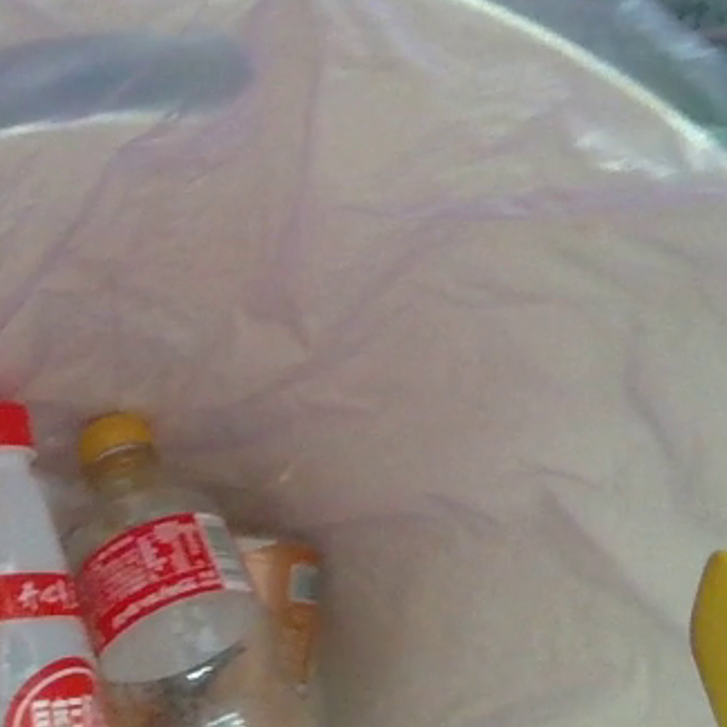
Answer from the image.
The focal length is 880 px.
**Question:** Suppose the picture is rotated 270 degrees clockwise. Is the red-capped bottle at (21, 654) then in the bottom or top half?
**Answer:** Bottom

**Question:** Suppose a camera move to centre the red-capped bottle at (21, 654) is too small. Which side of centre will the red-capped bottle at (21, 654) still be on, right or left?
**Answer:** Left

